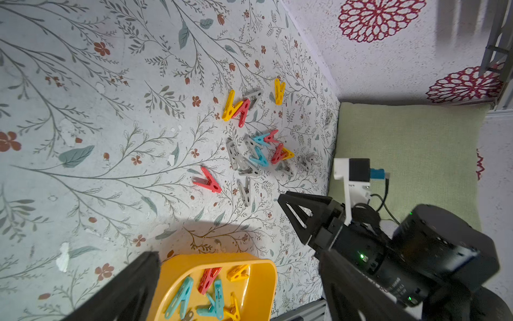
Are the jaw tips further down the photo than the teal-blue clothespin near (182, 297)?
No
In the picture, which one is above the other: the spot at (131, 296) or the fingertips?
The fingertips
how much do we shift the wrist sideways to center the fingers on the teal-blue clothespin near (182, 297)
9.3cm to the left
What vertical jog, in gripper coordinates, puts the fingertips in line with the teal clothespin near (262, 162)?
9.8cm down
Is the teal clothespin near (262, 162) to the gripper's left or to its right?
Right
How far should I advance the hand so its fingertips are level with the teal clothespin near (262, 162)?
29.1cm
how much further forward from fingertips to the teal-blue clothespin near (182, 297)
9.2cm
